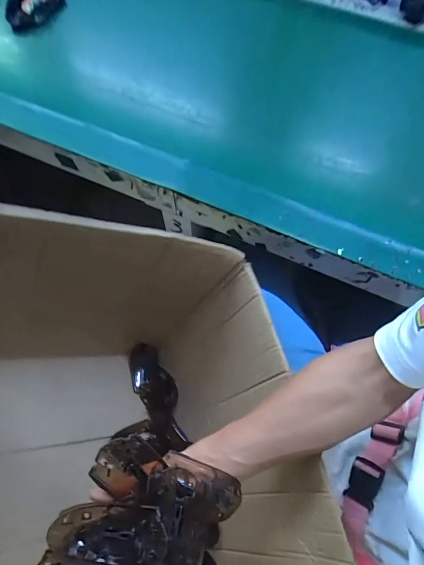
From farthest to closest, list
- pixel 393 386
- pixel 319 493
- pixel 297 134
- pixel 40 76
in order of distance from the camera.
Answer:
pixel 297 134 > pixel 40 76 > pixel 319 493 > pixel 393 386

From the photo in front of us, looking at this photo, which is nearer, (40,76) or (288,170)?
(40,76)

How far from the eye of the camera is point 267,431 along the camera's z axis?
0.355 m

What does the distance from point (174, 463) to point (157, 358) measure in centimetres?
38.2

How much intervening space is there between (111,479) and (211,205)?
36.4 cm

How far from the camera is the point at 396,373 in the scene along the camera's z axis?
1.013 feet

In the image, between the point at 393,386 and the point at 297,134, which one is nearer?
the point at 393,386

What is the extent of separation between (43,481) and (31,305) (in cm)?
32.2

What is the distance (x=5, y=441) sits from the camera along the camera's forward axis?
53.8 centimetres

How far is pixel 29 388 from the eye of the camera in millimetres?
595

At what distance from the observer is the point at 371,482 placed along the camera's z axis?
0.395 meters

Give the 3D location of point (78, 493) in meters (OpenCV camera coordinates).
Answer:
(-0.248, 0.393, 0.566)

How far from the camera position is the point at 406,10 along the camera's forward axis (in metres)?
0.662

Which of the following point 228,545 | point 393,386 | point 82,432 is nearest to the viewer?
point 393,386

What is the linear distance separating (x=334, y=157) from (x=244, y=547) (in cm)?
89.9

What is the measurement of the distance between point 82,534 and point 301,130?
0.905m

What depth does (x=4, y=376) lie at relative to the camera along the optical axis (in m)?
0.576

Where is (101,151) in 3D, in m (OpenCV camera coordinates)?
(-0.156, -0.176, 0.514)

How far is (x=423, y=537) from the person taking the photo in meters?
0.200

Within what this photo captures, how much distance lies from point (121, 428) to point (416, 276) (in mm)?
574

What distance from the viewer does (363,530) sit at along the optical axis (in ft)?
1.293

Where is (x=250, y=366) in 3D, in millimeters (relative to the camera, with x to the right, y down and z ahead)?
(74, 165, 631)

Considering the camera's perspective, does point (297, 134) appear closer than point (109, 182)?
No
